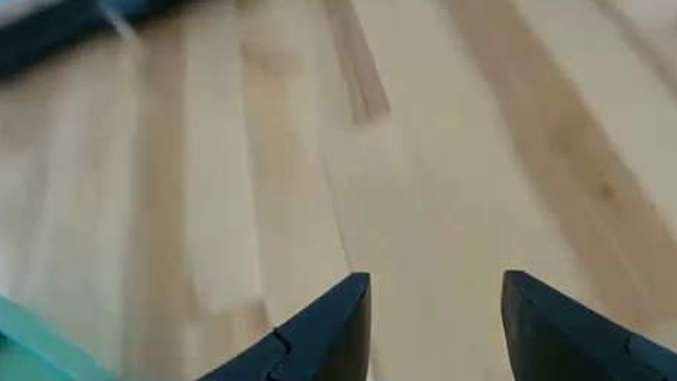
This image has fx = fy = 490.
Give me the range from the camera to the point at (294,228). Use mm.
254 mm or so.
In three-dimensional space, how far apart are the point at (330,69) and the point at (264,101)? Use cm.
The distance is about 4.6 cm.
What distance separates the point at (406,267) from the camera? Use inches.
It's 8.5 in away.
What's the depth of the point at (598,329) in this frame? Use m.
About 0.071 m.
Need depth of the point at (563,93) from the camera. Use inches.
The depth is 9.2 in.
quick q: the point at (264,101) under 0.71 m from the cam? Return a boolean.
true
